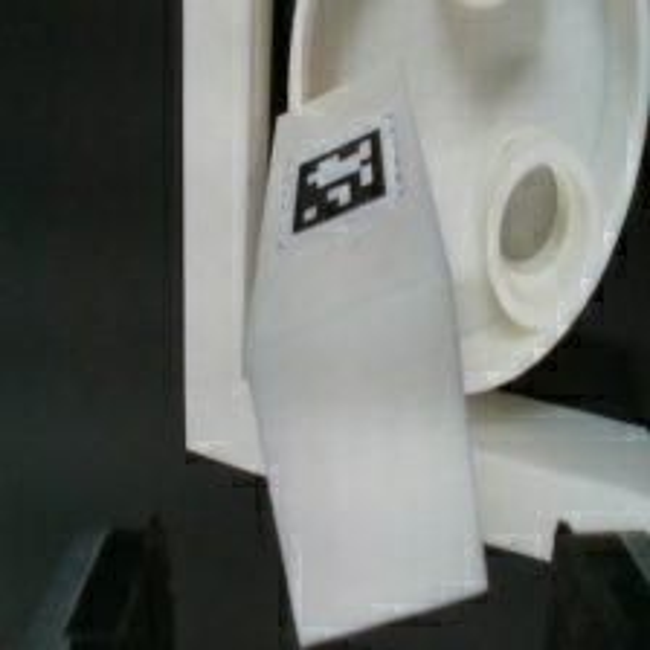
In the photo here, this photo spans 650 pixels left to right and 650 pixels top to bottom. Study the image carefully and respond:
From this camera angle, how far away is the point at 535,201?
0.161 metres

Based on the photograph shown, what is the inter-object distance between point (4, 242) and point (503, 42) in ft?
0.655

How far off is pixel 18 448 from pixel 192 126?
141 mm

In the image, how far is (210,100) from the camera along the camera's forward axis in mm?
139

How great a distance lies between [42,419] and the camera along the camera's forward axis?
0.208 metres

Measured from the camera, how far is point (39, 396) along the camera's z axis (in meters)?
0.205

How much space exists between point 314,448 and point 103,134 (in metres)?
0.137

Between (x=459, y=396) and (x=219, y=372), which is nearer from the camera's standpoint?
(x=459, y=396)

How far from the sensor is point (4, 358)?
0.203 m

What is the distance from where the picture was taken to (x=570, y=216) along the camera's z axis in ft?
0.488

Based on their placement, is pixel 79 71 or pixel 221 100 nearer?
pixel 221 100

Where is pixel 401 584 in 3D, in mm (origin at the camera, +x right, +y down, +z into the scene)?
(14, 28, 86)

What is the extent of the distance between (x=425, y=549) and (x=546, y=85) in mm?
111

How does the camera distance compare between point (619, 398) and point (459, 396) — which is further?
point (619, 398)

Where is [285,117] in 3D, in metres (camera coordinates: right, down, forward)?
(-0.013, -0.033, 0.133)

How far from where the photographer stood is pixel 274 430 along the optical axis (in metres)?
0.082

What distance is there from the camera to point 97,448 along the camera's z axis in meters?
0.208

